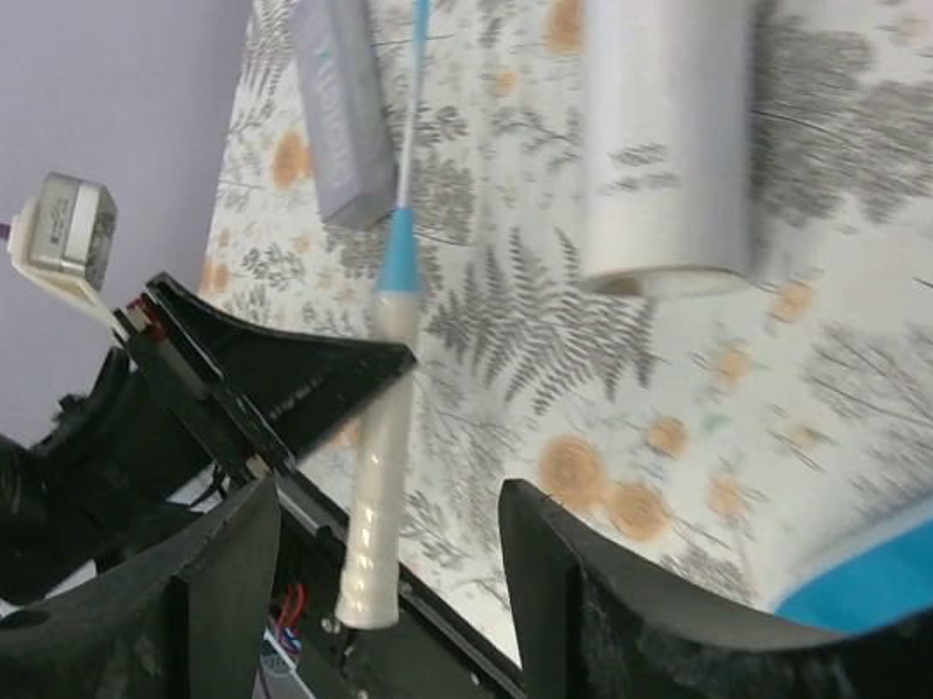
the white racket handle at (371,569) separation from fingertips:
18.0 cm.
